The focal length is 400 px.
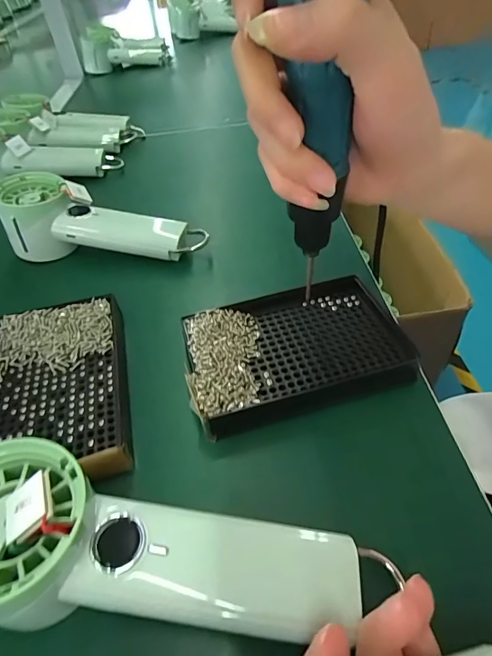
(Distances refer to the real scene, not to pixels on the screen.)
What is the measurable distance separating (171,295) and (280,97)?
8.49 inches

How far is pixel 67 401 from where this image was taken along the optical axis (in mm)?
249

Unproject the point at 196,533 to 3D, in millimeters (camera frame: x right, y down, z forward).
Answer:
(-22, 90, 172)

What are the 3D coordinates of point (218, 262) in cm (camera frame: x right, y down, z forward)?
(-2.7, -6.2, 38.2)

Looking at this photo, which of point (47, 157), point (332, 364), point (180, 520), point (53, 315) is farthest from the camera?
point (47, 157)

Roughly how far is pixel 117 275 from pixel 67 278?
51 mm

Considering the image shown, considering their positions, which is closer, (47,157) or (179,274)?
(179,274)

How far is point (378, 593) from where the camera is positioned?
168mm

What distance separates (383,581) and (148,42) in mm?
1070

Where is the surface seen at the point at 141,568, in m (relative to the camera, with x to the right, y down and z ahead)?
(-0.042, 0.097, 0.157)

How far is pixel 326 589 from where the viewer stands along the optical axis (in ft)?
0.527

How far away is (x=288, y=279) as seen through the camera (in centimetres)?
37.5

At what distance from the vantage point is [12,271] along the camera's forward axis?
1.230 feet

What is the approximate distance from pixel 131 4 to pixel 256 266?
2.188m

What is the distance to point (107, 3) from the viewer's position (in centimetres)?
194.7

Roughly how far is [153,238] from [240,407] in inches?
7.67

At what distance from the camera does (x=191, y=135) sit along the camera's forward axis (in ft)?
1.952

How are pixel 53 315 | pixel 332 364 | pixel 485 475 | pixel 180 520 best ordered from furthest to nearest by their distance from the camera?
pixel 485 475
pixel 53 315
pixel 332 364
pixel 180 520

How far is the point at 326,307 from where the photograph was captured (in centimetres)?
29.7

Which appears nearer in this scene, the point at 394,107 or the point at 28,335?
the point at 394,107

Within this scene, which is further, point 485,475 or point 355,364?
point 485,475

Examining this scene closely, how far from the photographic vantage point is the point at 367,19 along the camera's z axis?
5.76 inches

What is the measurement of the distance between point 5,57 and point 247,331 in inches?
70.90
